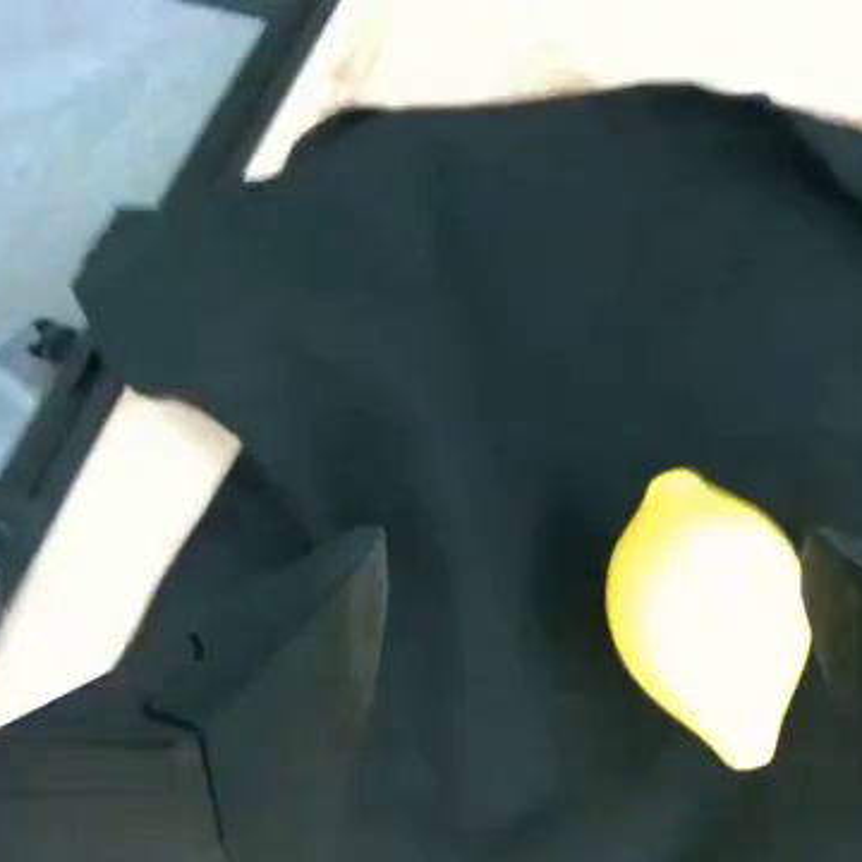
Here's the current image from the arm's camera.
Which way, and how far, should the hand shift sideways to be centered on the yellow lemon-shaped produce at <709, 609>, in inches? Around 0.9 inches to the right.
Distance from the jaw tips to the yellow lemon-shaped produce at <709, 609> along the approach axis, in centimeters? The yellow lemon-shaped produce at <709, 609>: 3.9 centimeters.
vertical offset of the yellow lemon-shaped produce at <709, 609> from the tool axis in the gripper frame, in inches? Move the gripper 1.3 inches down.
